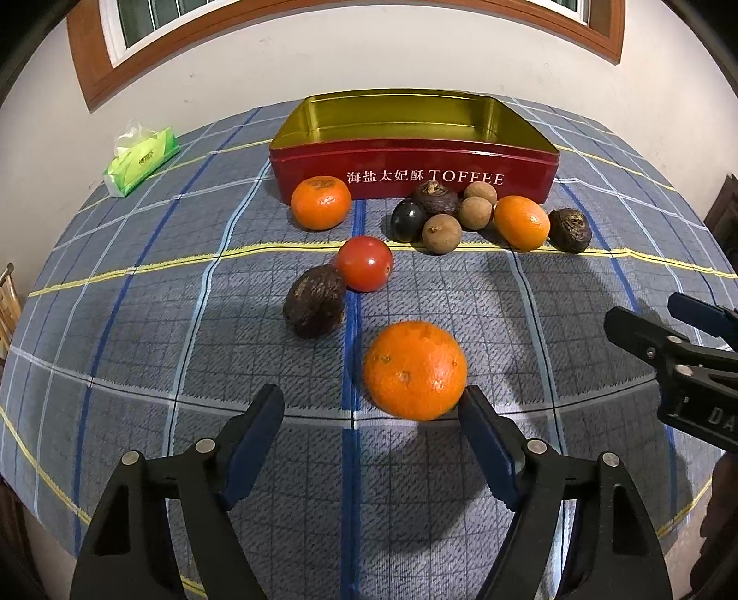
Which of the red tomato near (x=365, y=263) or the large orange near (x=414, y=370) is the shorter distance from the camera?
the large orange
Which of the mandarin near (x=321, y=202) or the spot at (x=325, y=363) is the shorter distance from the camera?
the spot at (x=325, y=363)
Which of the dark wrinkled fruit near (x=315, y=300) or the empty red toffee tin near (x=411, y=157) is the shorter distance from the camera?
the dark wrinkled fruit
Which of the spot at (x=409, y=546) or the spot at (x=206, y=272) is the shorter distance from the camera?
the spot at (x=409, y=546)
